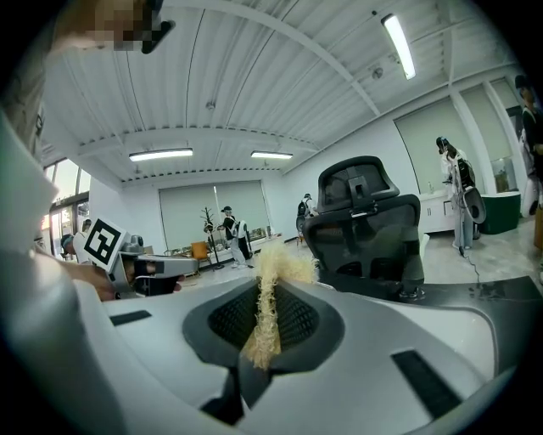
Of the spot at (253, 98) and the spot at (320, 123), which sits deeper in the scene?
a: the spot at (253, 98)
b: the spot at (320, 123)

b

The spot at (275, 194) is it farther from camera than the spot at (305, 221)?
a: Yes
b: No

a

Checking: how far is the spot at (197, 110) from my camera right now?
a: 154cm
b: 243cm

a

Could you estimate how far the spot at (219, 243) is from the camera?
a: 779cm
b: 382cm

b

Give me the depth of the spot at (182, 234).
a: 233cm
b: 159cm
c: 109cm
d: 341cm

d

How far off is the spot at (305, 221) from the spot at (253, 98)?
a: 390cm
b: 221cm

b

